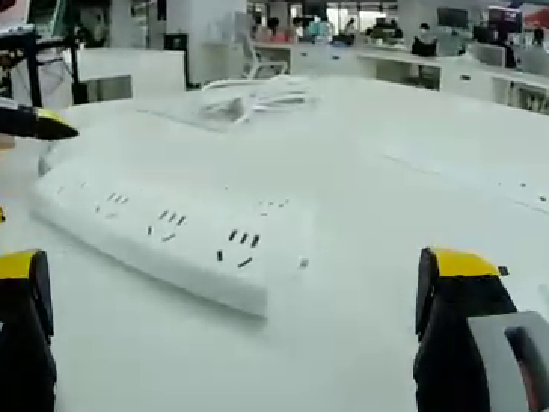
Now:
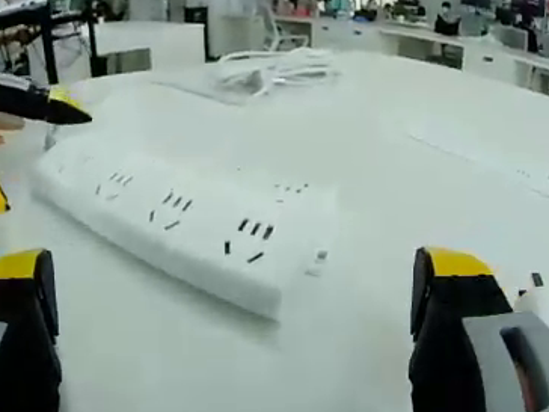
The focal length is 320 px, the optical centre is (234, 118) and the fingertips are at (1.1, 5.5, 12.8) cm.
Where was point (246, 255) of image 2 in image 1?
[237, 261]
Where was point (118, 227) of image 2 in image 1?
[116, 241]
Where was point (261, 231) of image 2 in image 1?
[249, 240]
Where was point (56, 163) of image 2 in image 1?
[54, 185]
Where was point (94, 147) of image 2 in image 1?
[89, 170]
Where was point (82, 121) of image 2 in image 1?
[70, 136]
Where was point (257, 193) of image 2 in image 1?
[243, 209]
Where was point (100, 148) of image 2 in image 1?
[90, 171]
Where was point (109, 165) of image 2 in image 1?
[103, 187]
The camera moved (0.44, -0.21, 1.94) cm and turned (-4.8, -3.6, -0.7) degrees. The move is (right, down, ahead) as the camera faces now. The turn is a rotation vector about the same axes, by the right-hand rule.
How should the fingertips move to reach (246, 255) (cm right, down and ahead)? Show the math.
Match in image 1: (237, 261)
Lens distortion: too large to triangulate
Depth ≈ 12.8 cm
Right of the camera ≈ 0.5 cm
Down from the camera ≈ 5.9 cm
From the fingertips = (right, down, depth) − fingertips = (0.5, 5.9, 12.8) − (1.1, 5.5, 12.8) = (-0.6, 0.4, 0.0) cm
Would the fingertips close on that exact spot? yes
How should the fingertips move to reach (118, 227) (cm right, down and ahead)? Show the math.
Match in image 1: (116, 241)
Lens distortion: too large to triangulate
Depth ≈ 16.3 cm
Right of the camera ≈ -6.5 cm
Down from the camera ≈ 6.1 cm
From the fingertips = (right, down, depth) − fingertips = (-6.5, 6.1, 16.3) − (1.1, 5.5, 12.8) = (-7.6, 0.6, 3.5) cm
Would the fingertips close on that exact spot? no
